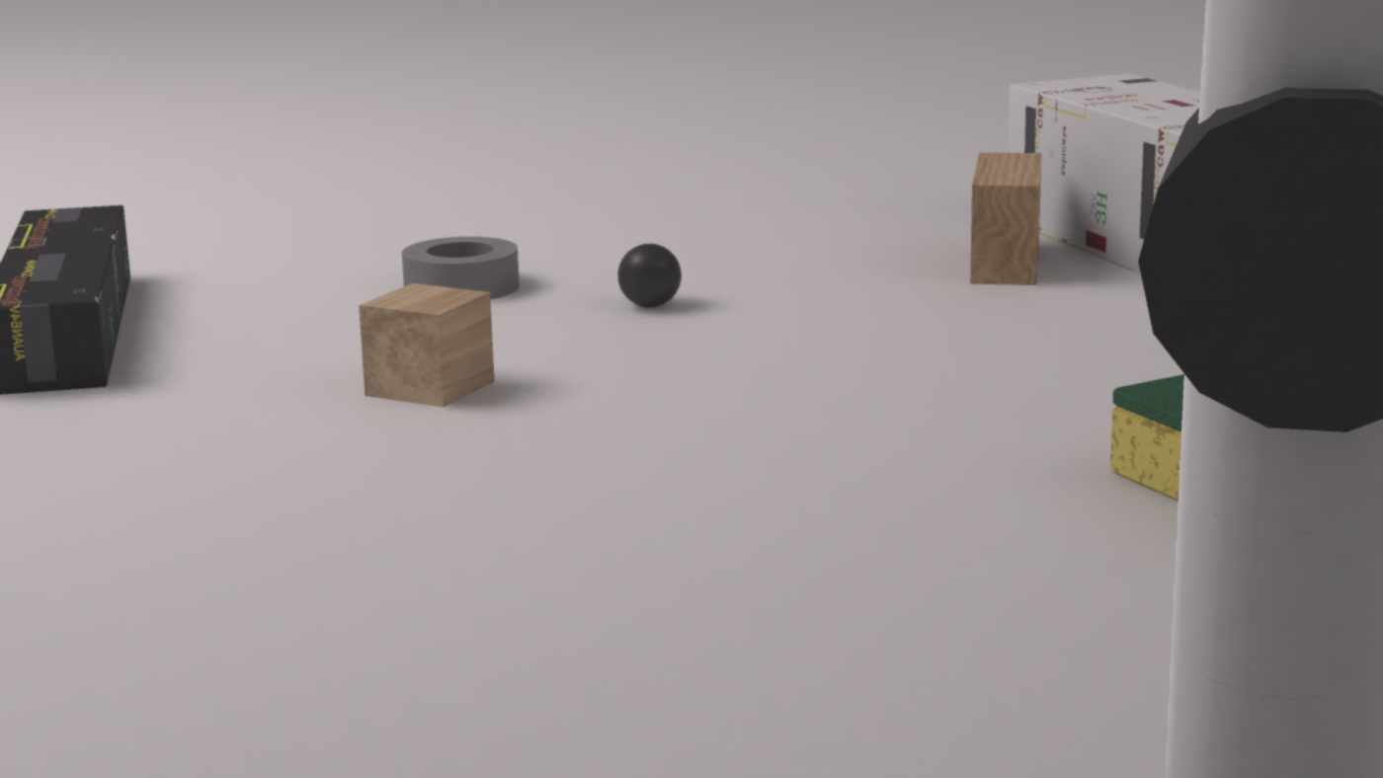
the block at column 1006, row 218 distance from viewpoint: 1034 mm.
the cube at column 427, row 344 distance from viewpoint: 872 mm.
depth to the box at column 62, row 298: 905 mm.
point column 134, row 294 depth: 1058 mm.
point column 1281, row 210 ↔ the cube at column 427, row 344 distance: 534 mm.
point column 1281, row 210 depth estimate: 380 mm.
